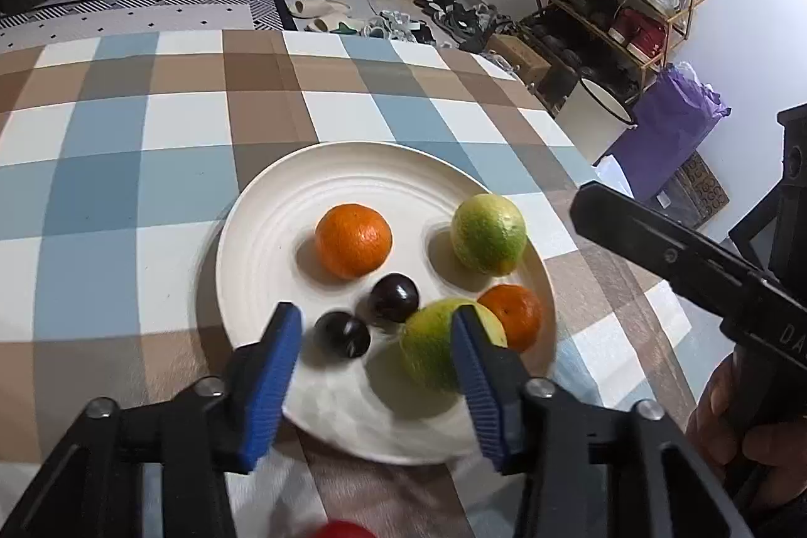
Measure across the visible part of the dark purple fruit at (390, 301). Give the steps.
True size ≈ 2.6 cm
Edge pixels: (375, 315), (413, 282)
Size in the image = √((413 - 375)² + (315 - 282)²) = 50 px
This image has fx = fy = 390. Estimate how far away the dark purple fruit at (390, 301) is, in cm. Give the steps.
Depth = focal length × true size / size in the image = 390 × 2.6 / 50 = 20.3 cm
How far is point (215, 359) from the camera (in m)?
0.165
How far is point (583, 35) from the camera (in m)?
1.385
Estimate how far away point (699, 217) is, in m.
1.071
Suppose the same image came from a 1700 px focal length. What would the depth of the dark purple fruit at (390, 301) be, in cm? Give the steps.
Depth = focal length × true size / size in the image = 1700 × 2.6 / 50 = 88.4 cm
